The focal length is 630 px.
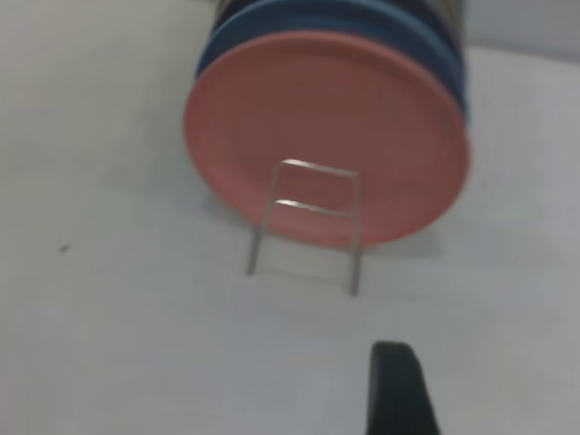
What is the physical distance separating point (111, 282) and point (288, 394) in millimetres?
165

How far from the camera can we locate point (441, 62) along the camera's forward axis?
1.357 ft

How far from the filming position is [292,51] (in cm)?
39.5

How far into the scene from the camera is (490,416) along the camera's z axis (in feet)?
1.501

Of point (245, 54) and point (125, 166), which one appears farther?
point (125, 166)

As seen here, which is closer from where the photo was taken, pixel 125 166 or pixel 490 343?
pixel 490 343

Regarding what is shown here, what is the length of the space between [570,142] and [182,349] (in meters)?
0.408

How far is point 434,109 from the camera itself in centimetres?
40.8

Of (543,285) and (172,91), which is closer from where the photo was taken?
(543,285)

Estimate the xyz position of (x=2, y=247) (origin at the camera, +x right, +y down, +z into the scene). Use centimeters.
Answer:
(-23.3, 2.4, 51.1)

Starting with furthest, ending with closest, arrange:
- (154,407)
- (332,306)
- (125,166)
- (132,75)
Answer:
(132,75) > (125,166) > (332,306) > (154,407)

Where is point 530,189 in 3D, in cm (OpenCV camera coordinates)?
(21.4, -2.5, 57.8)

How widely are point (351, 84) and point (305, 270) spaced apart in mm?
166

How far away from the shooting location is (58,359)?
1.514 ft

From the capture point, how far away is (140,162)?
569 millimetres

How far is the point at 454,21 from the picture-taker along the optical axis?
18.25 inches

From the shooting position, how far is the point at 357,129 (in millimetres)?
450

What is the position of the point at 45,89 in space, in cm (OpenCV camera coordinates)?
(-23.6, -12.3, 61.2)

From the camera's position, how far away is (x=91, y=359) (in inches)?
18.21

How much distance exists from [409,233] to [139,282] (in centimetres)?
21.5

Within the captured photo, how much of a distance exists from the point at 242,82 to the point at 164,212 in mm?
162

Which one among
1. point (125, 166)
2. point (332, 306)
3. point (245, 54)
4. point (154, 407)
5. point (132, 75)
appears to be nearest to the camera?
point (245, 54)

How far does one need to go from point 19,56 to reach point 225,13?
287 mm
